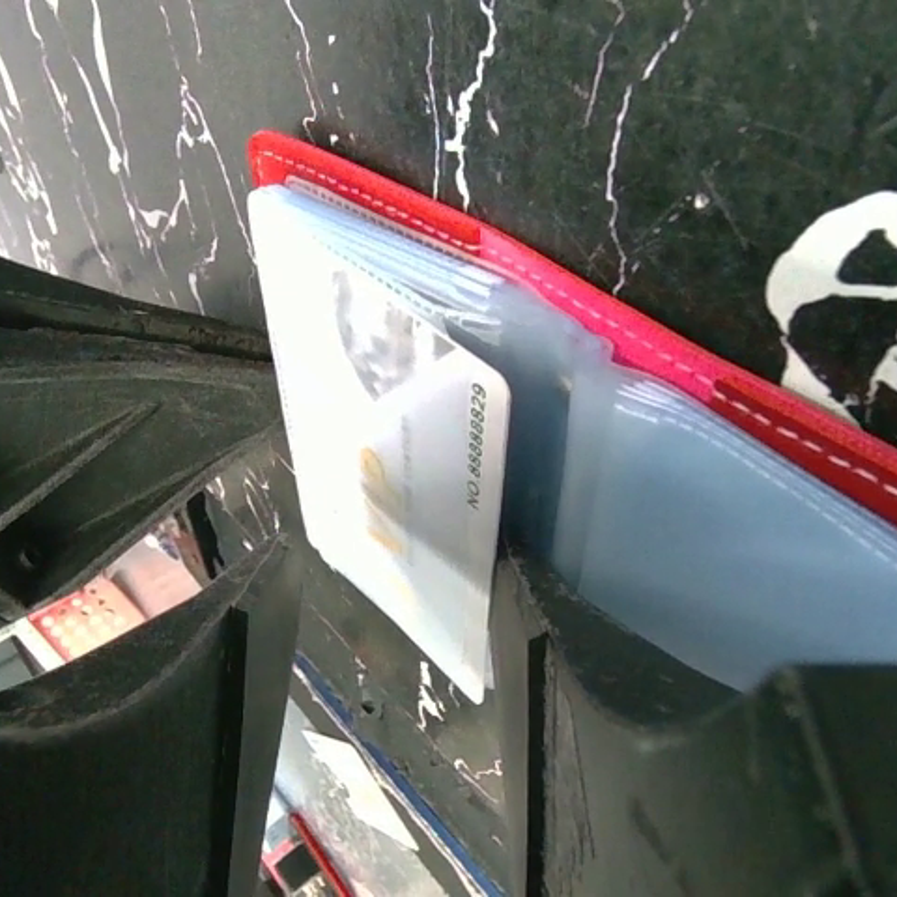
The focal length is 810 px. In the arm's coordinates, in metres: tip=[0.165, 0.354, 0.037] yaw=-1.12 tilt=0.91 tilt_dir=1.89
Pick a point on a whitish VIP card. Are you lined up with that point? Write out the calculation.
Whitish VIP card: at (395, 400)
Where the gripper would land if lowered straight down: (415, 537)
Gap right in the picture ≈ -0.006 m
Gap up in the picture ≈ 0.029 m
Picture right, in the arm's axes = (cos(yaw), sin(yaw)) = (cos(-1.12), sin(-1.12)) = (0.436, -0.900)
Picture up, in the arm's axes = (-sin(yaw), cos(yaw)) = (0.900, 0.436)
Move = gap right × picture right + gap up × picture up = -0.006 × (0.436, -0.900) + 0.029 × (0.900, 0.436) = (0.023, 0.018) m
New position = tip + move = (0.165, 0.354) + (0.023, 0.018) = (0.188, 0.372) m
Distance to move = √(0.023² + 0.018²) = 0.029 m
Lined up (within 0.02 m)? 0.029 ≥ 0.02, so no
